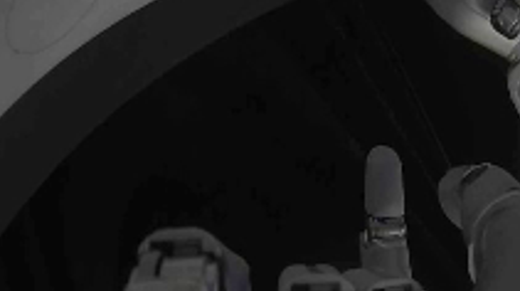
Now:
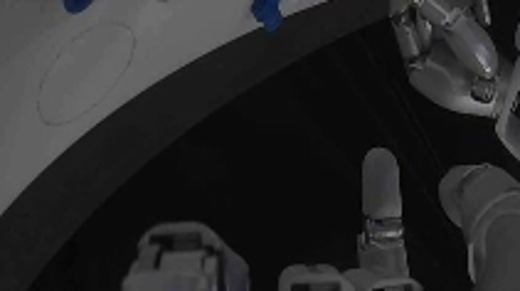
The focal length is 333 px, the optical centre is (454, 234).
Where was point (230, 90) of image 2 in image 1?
[211, 29]
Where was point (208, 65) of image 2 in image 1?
out of view
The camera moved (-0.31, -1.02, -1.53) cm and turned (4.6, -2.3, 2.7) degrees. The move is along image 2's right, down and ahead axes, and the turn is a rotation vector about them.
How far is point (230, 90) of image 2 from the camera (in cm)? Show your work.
Same point in image 1: (211, 29)
Lens distortion: too large to triangulate
Estimated depth ≈ 32.2 cm
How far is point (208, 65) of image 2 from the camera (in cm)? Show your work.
Same point in image 1: out of view, so can't triangulate
Estimated depth ≈ 23.6 cm
